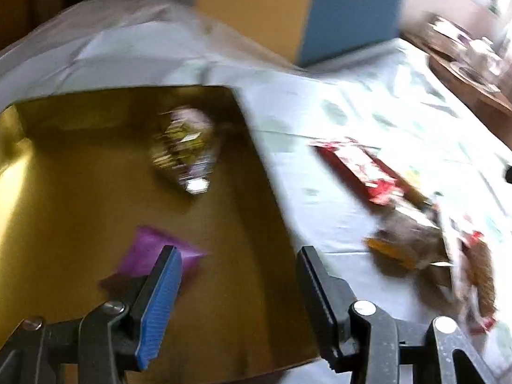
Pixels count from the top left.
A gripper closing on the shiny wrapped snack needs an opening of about 6 centimetres.
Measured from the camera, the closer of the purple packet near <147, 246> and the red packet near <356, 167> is the purple packet.
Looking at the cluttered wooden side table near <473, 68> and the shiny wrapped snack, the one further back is the cluttered wooden side table.
